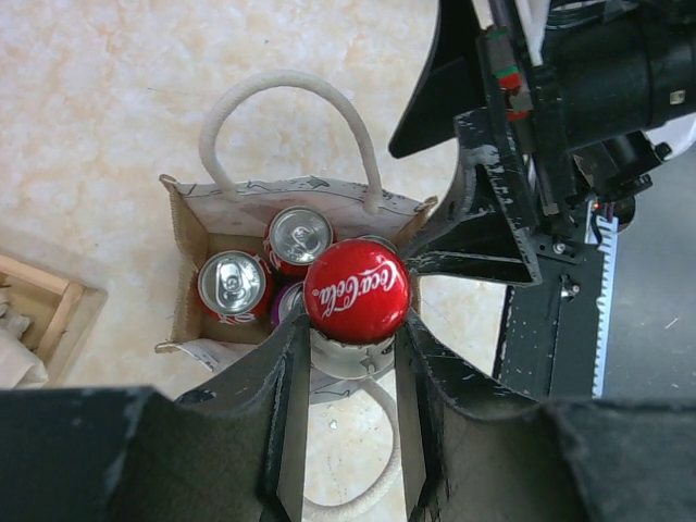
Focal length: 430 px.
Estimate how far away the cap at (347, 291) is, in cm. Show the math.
True size: about 2.7 cm
Opposite edges: (303, 291), (409, 291)
Apparent size = 409 - 303 = 106 px
Distance = focal length * true size / apparent size = 430 * 2.7 / 106 = 11.0 cm
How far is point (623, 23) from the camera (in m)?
0.161
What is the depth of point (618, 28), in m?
0.161
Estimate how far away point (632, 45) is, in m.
0.159
